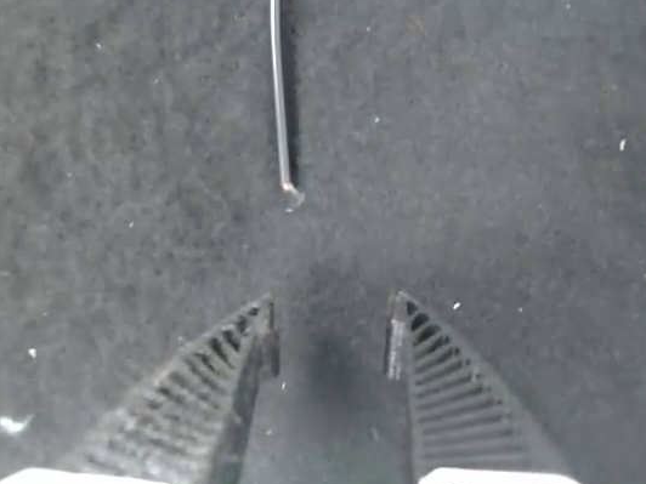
Need depth of point [115, 396] from the camera. Answer in inches. Use a full sentence.
Point [115, 396] sits 5.2 inches from the camera.
Need depth of point [265, 183] from the camera. Answer in inches. Use a full sentence.
Point [265, 183] sits 5.3 inches from the camera.
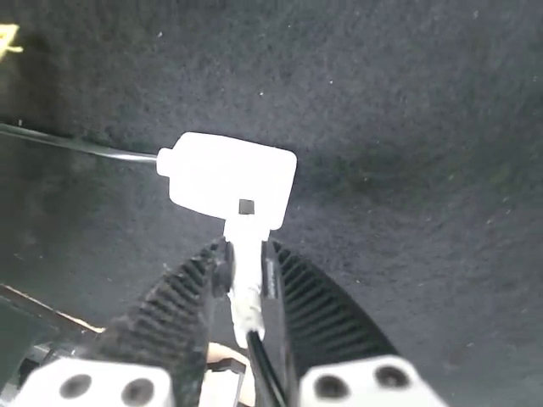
Need depth of point [479, 354] from the camera. Answer in inches. Use a full sentence.
Point [479, 354] sits 8.8 inches from the camera.
Need depth of point [357, 25] from the camera. Answer in inches. Use a full sentence.
Point [357, 25] sits 5.0 inches from the camera.
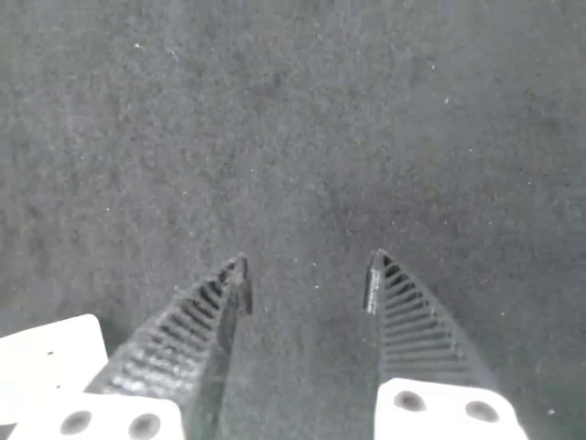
Need depth of point [484, 76] from the camera. Answer in inches. Use a full sentence.
Point [484, 76] sits 5.9 inches from the camera.
Need depth of point [213, 127] from the camera. Answer in inches. Use a full sentence.
Point [213, 127] sits 6.3 inches from the camera.
